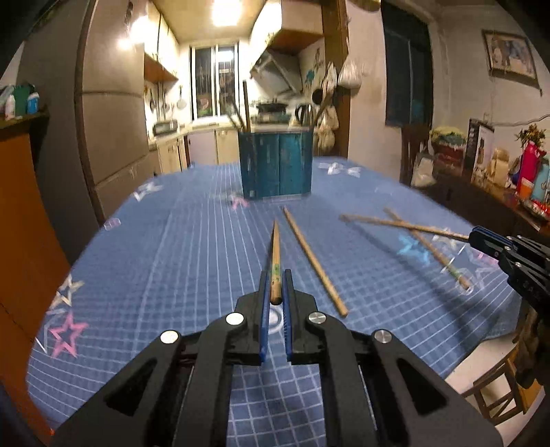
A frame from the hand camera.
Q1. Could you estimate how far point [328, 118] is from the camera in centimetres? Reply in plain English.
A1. Depth: 135.6 cm.

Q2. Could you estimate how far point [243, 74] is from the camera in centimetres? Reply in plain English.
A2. Depth: 273.7 cm.

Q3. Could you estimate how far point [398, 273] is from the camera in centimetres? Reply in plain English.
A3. Depth: 22.4 cm.

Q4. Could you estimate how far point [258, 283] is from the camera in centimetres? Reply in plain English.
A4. Depth: 22.5 cm.

